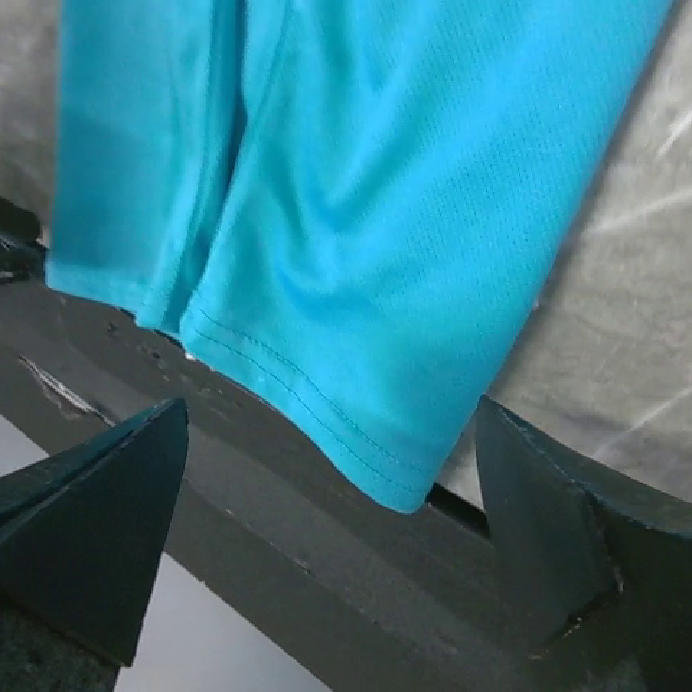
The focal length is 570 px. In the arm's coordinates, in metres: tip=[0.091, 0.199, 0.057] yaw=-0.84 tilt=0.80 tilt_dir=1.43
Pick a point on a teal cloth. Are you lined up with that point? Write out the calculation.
Teal cloth: at (323, 191)
Spot straight below the gripper: (405, 369)
Gap right in the image: about -0.036 m
Gap up in the image: about 0.055 m
Image right, in the arm's axes = (cos(yaw), sin(yaw)) = (cos(-0.84), sin(-0.84)) = (0.667, -0.745)
Image up, in the arm's axes = (-sin(yaw), cos(yaw)) = (0.745, 0.667)
Move = gap right * image right + gap up * image up = -0.036 * (0.667, -0.745) + 0.055 * (0.745, 0.667) = (0.017, 0.064) m
Target = tip + move = (0.091, 0.199) + (0.017, 0.064) = (0.108, 0.263) m
Distance to move = sqrt(0.017^2 + 0.064^2) = 0.066 m
Lined up (within 0.02 m)? 0.066 >= 0.02, so no
